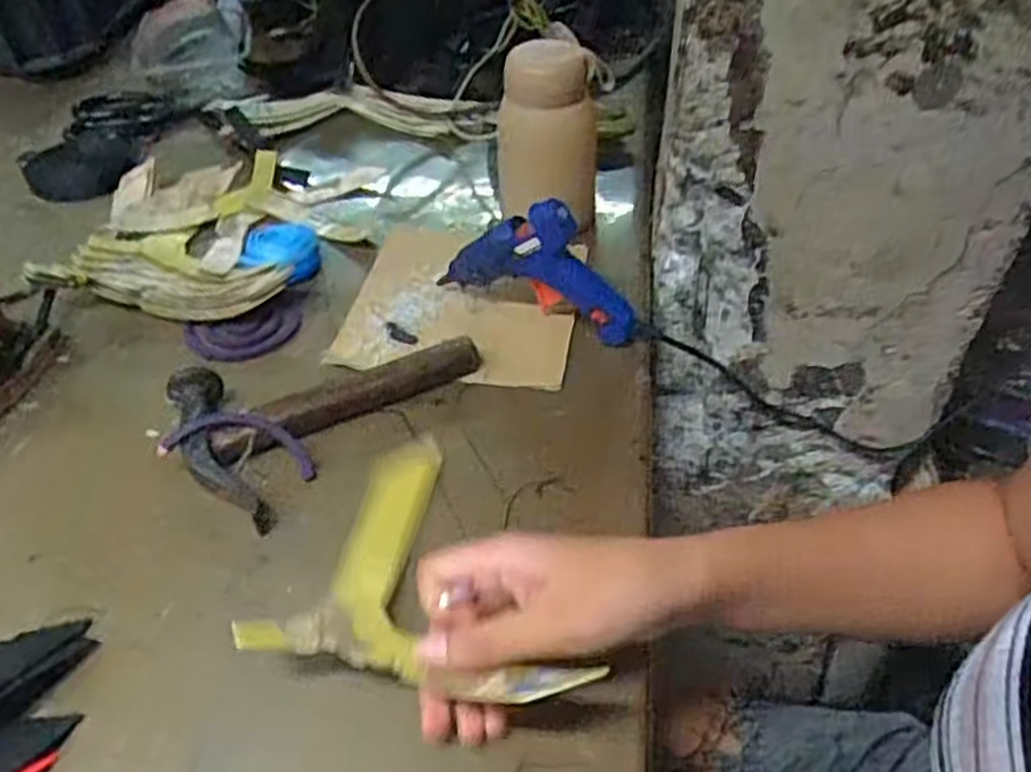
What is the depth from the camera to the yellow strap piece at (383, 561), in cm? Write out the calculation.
Opposite edges: (378, 456), (558, 694)
True size across the view ≈ 14.6 cm
Size in the image = √((558 - 378)² + (694 - 456)²) = 298 px
Focal length ≈ 820 px
Depth = focal length · true size / size in the image = 820 · 14.6 / 298 = 40.2 cm
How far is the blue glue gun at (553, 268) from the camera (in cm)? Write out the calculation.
Opposite edges: (451, 259), (641, 330)
True size across the view ≈ 13.3 cm
Size in the image = √((641 - 451)² + (330 - 259)²) = 203 px
Depth = focal length · true size / size in the image = 820 · 13.3 / 203 = 53.7 cm
